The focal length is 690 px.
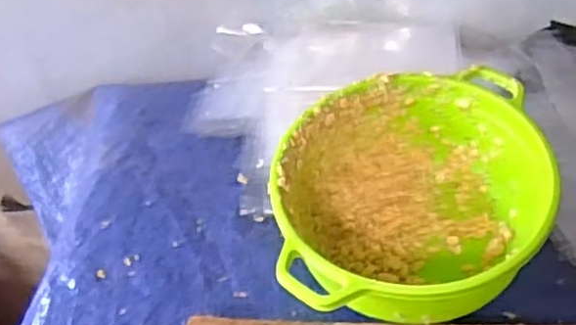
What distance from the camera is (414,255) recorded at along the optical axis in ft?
1.849

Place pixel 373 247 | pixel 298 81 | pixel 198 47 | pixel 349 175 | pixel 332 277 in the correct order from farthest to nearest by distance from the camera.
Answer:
1. pixel 198 47
2. pixel 298 81
3. pixel 349 175
4. pixel 373 247
5. pixel 332 277

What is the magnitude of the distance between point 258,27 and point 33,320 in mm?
394

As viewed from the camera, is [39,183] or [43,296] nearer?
[43,296]

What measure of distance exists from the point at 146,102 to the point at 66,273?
23.4 centimetres

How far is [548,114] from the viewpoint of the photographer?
0.673 metres

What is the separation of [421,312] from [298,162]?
0.512 feet

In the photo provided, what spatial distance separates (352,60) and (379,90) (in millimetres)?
170

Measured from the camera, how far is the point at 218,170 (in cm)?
66.3

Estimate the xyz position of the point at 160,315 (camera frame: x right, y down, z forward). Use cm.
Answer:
(-10.0, 12.1, 54.7)

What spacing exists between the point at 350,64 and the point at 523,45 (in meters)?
0.185

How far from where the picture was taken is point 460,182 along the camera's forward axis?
61.1cm

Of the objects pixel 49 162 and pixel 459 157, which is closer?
pixel 459 157

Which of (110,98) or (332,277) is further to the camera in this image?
(110,98)

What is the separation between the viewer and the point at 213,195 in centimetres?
64.0

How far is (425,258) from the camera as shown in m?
0.561

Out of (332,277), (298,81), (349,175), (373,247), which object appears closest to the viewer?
(332,277)

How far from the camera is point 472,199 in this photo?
599 mm

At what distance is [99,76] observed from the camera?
852 mm

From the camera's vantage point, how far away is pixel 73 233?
1.994 ft

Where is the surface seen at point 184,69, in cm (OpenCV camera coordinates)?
(-12.3, -11.0, 82.3)

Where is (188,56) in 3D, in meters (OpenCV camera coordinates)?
(-0.117, -0.125, 0.811)

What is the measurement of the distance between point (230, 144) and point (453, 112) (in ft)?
0.753
